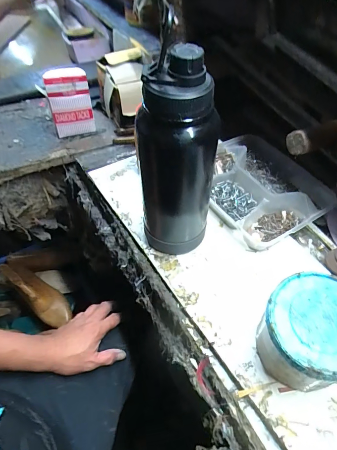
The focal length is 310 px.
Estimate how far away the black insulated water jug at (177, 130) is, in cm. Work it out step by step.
Edge pixels: (169, 6), (169, 255)
Real size ~ 28.5 cm
Size in pixels = 255 - 6 = 249 px
Distance = focal length * real size / size in pixels = 310 * 28.5 / 249 = 35.5 cm
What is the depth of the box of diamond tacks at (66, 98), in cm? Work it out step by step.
Edge pixels: (61, 67), (74, 136)
Real size ~ 13.5 cm
Size in pixels = sqrt((74 - 61)**2 + (136 - 67)**2) = 70 px
Distance = focal length * real size / size in pixels = 310 * 13.5 / 70 = 59.8 cm
